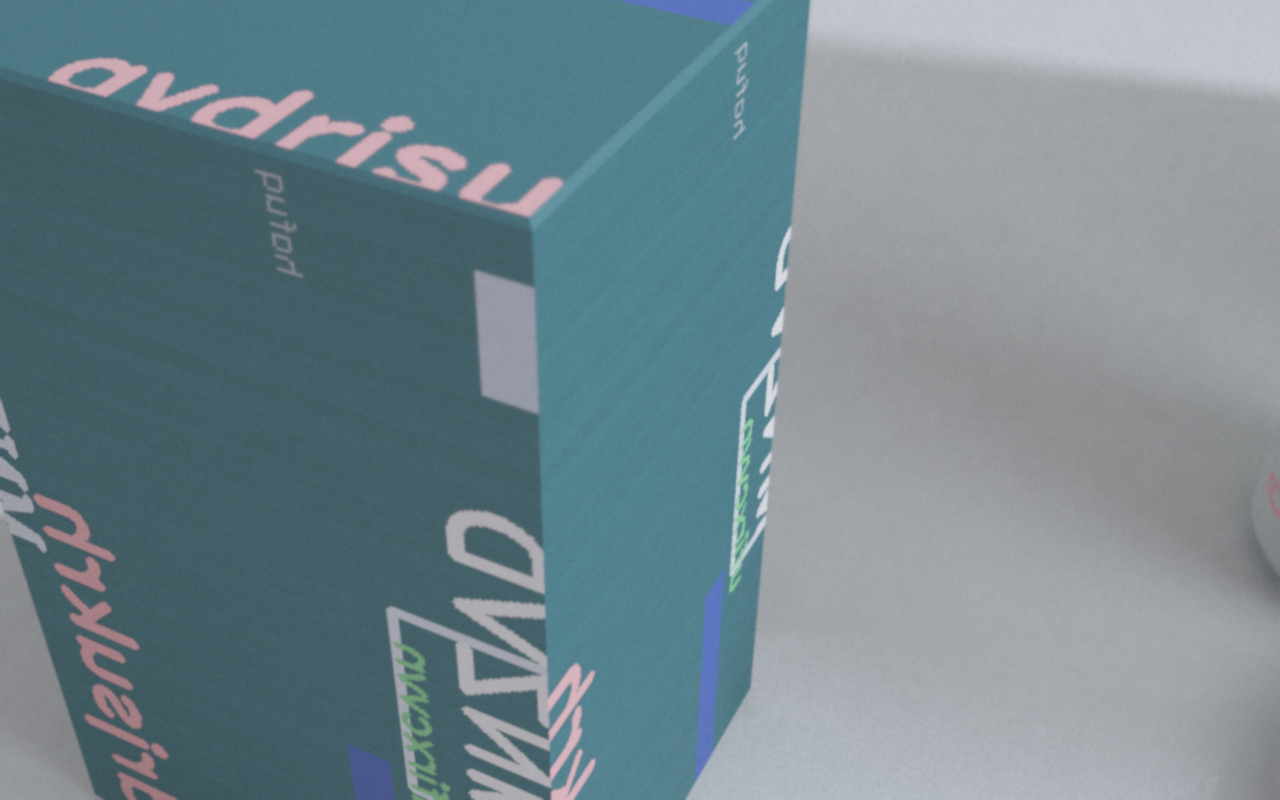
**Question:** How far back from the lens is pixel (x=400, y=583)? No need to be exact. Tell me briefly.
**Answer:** Looks like 17 cm.

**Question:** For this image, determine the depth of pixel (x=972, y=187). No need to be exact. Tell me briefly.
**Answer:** Its depth is about 38 cm.

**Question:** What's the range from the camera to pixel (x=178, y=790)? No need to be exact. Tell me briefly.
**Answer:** Somewhere near 22 cm.

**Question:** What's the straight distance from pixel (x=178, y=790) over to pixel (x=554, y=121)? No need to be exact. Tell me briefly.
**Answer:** I'd say 13 cm.

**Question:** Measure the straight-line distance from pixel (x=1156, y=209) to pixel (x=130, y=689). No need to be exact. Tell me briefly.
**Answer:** 27 cm

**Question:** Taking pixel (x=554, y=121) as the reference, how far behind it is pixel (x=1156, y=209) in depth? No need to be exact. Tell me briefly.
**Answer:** Pixel (x=1156, y=209) sits 23 cm further back.

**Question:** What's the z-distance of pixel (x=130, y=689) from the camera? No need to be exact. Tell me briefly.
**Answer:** 21 cm, roughly.

